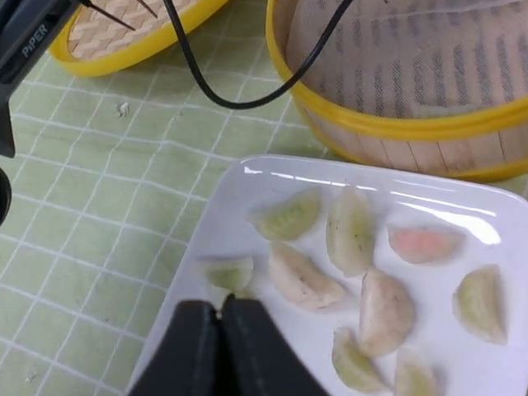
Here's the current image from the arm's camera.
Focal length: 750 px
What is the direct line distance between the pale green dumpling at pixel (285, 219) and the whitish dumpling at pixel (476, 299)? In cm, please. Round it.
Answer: 14 cm.
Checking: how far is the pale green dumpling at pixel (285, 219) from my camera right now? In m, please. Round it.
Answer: 0.53 m.
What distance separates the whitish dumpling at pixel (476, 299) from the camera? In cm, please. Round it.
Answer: 46 cm.
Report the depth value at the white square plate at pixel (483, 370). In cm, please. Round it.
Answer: 44 cm.
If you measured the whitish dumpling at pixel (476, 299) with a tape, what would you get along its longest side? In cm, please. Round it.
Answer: 4 cm.
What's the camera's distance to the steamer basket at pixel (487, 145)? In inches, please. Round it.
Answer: 19 in.
